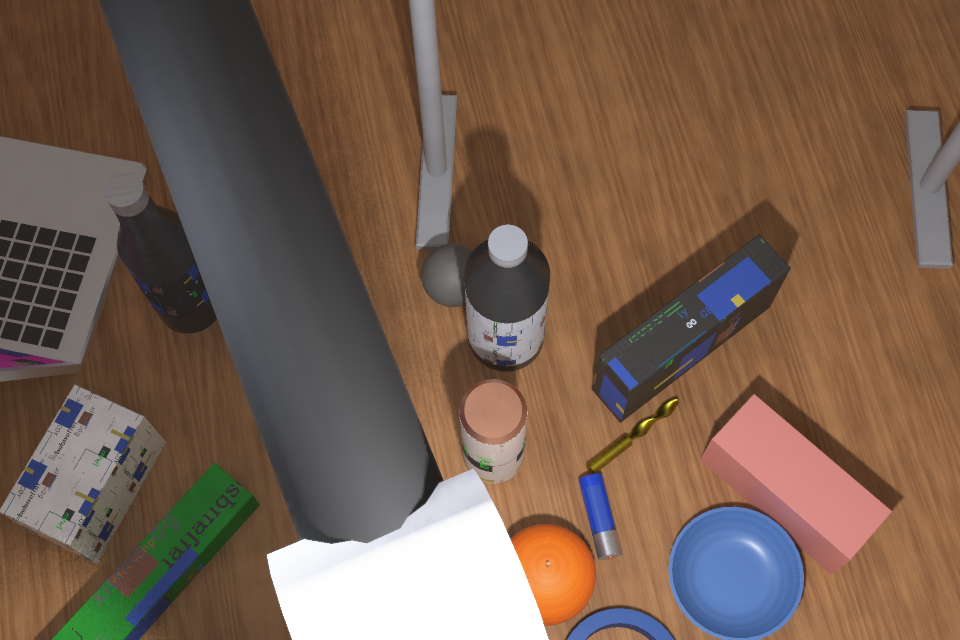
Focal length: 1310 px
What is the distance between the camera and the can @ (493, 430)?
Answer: 1013 millimeters.
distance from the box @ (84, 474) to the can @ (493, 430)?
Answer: 335 millimeters.
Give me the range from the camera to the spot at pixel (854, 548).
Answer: 1044 millimeters.
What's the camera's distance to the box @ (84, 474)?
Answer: 1060 millimeters.
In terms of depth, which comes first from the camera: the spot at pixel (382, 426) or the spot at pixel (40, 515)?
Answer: The spot at pixel (382, 426).
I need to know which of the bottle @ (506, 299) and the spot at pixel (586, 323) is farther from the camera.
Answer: The spot at pixel (586, 323).
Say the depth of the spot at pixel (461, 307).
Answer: 1194 millimeters.
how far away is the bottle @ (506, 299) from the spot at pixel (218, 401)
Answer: 300 millimeters.
